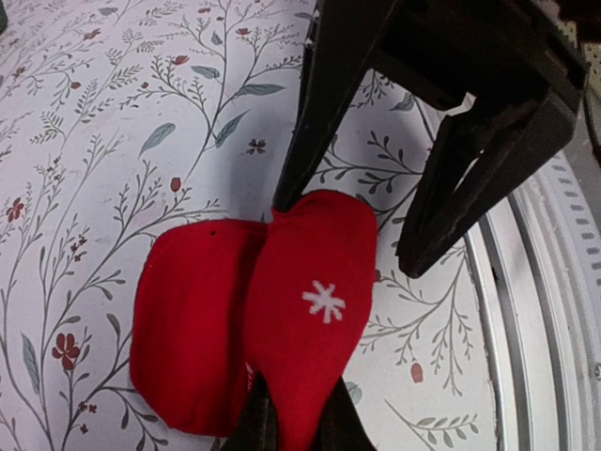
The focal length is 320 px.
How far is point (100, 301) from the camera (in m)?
0.115
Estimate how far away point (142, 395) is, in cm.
9.6
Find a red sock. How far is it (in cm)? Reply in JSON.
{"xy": [312, 284], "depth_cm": 8.5}
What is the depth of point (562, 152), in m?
0.189
